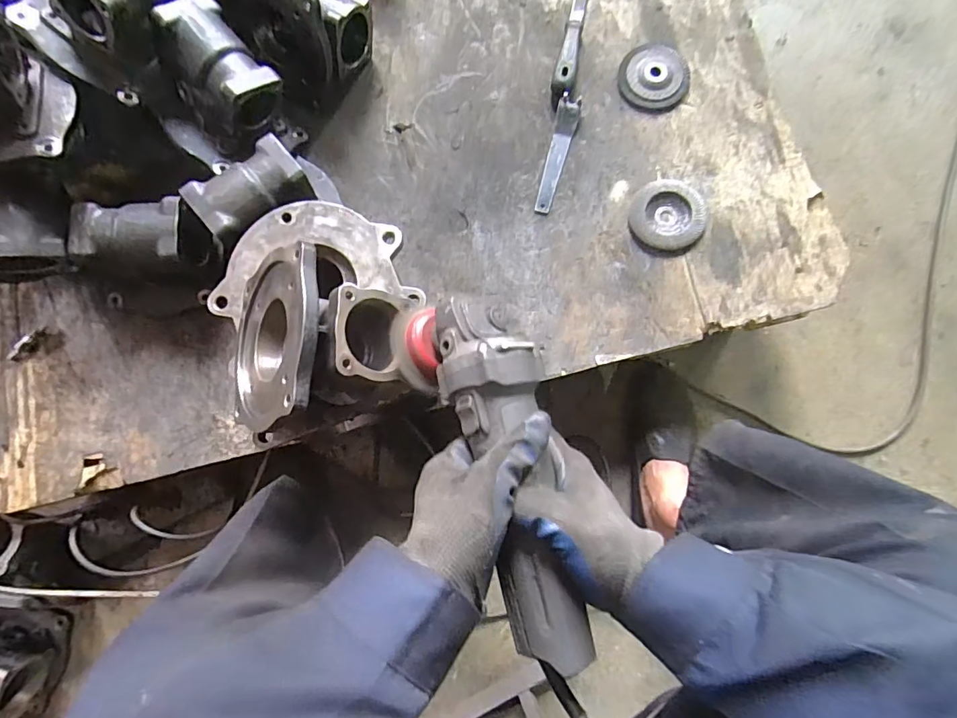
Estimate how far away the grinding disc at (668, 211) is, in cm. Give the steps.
Edges: (627, 216), (708, 216)
Real size across the line of sight ~ 10.5 cm
Size in the image = 708 - 627 = 81 px
Focal length ~ 500 px
Depth = focal length * real size / size in the image = 500 * 10.5 / 81 = 64.8 cm
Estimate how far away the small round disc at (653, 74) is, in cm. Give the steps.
Edges: (617, 77), (690, 77)
Real size across the line of sight ~ 10.0 cm
Size in the image = 690 - 617 = 73 px
Depth = focal length * real size / size in the image = 500 * 10.0 / 73 = 68.5 cm
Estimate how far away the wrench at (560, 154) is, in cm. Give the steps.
Edges: (571, 100), (545, 214)
Real size across the line of sight ~ 15.7 cm
Size in the image = sqrt((571 - 545)**2 + (214 - 100)**2) = 117 px
Depth = focal length * real size / size in the image = 500 * 15.7 / 117 = 67.1 cm
